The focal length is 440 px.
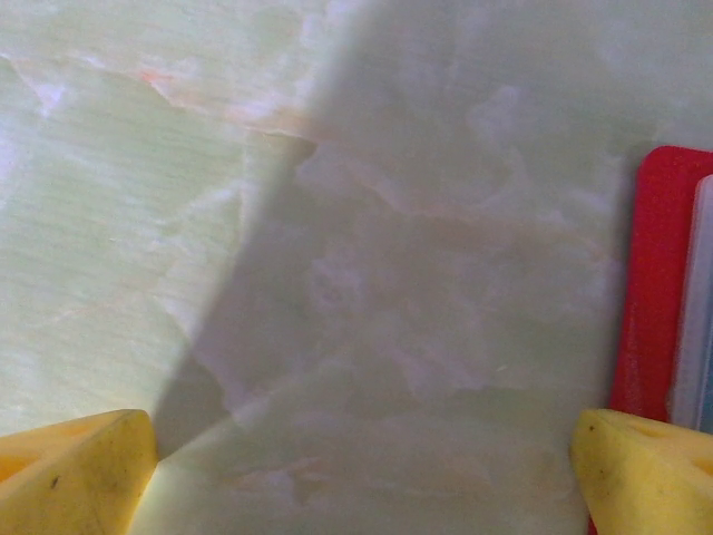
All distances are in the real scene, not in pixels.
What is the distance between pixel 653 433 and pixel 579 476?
0.068 feet

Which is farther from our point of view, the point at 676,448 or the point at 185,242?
the point at 185,242

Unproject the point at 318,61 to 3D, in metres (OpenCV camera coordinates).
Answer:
(-0.009, -0.047, 0.100)

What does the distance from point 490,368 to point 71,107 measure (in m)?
0.111

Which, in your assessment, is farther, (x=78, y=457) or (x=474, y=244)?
(x=474, y=244)

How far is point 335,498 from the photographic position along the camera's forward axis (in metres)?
0.093

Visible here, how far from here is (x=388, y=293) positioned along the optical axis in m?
0.096

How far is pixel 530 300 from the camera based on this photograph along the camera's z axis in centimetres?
9.6

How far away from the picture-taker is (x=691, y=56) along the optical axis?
3.93 inches

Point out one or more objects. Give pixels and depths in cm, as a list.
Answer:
- card holder [657,280]: 9.5 cm

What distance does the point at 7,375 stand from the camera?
0.095 meters

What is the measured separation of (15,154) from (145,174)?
0.030 m

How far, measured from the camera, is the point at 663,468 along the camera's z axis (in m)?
0.067

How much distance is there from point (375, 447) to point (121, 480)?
5.0cm

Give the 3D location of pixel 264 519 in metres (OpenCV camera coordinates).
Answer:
(-0.020, 0.054, 0.093)

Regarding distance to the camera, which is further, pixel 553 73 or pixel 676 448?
pixel 553 73

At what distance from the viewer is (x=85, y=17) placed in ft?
0.331

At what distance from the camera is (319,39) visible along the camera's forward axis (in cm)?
10.0
